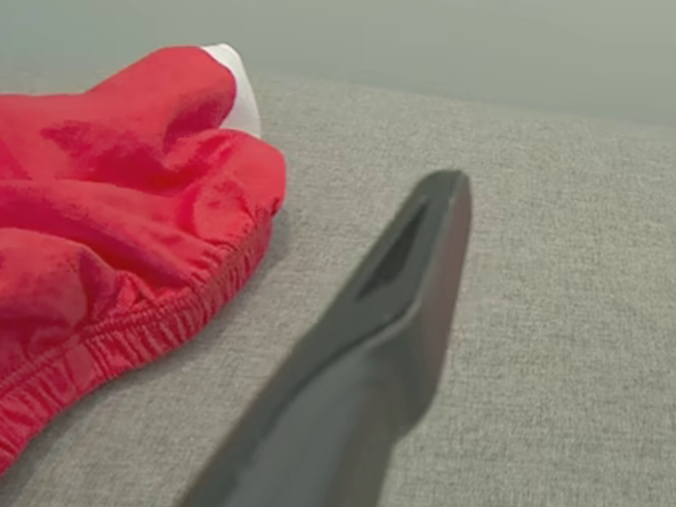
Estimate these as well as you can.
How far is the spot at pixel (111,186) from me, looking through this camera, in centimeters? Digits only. 28
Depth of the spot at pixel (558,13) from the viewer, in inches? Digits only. 27
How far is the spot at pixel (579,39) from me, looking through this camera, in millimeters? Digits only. 683
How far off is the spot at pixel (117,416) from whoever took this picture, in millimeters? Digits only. 261
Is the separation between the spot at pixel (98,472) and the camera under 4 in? no
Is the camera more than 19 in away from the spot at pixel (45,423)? no
